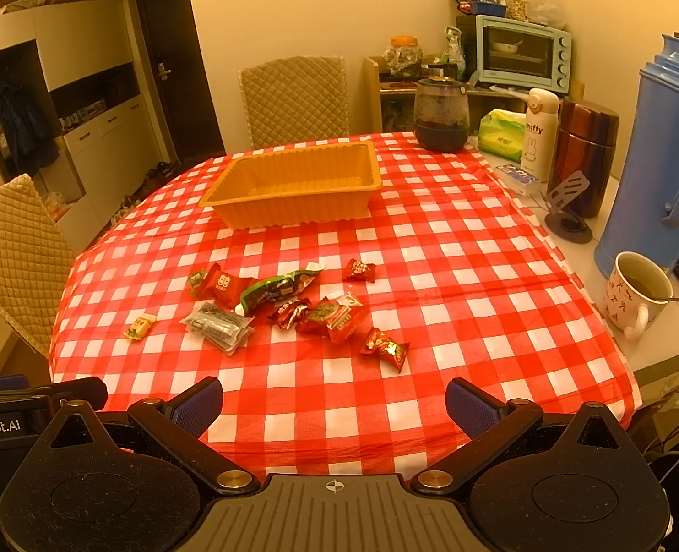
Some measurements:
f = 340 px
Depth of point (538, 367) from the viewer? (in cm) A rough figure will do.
29 cm.
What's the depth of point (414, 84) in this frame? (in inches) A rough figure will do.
45 in.
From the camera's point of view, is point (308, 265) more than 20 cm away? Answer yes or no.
Yes.
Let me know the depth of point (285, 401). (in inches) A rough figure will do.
12 in.
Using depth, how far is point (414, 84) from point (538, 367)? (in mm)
1191 mm.
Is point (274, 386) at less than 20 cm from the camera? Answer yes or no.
No.
